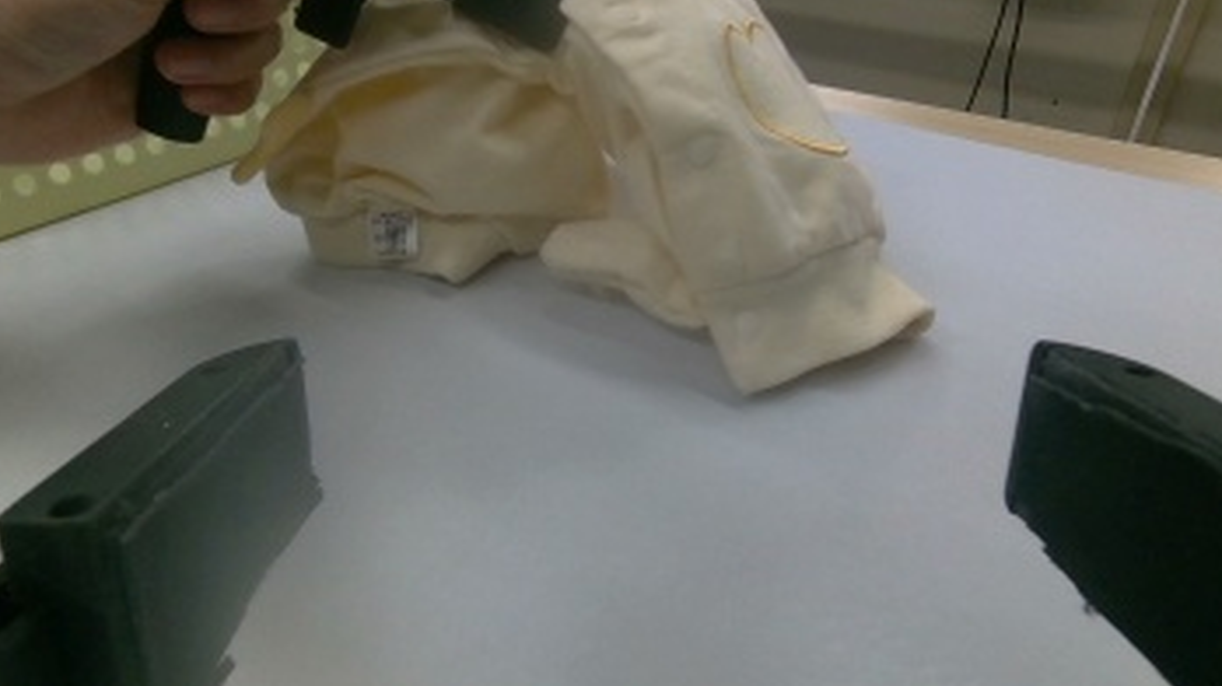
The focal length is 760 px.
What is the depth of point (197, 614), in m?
0.065
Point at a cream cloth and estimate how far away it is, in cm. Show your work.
Location: (635, 155)
Edges: (340, 53), (879, 219)
Span in pixels = √((879 − 340)² + (219 − 53)²) = 564 px
Real span ≈ 19.3 cm
Distance from the camera = focal length × real span / span in pixels = 760 × 19.3 / 564 = 26.0 cm
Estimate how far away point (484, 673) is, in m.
0.166
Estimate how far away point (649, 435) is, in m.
0.226
